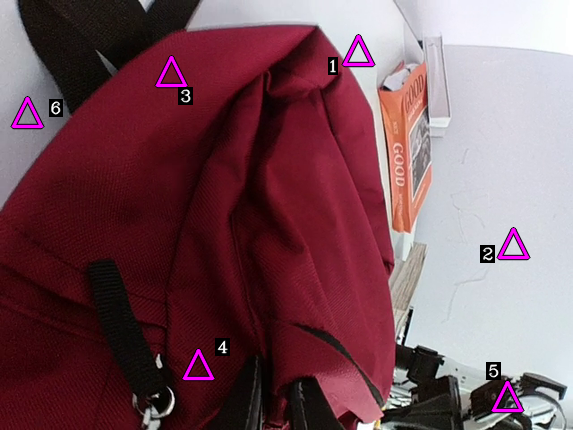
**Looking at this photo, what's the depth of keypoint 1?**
12.9 inches

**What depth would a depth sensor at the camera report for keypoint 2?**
24.6 inches

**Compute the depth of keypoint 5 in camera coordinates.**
7.3 inches

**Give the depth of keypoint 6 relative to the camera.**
3.6 inches

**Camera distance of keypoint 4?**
3.6 inches

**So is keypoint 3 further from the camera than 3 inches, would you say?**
Yes

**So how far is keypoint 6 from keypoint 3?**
2.6 inches

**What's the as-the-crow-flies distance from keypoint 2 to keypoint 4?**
32.7 inches

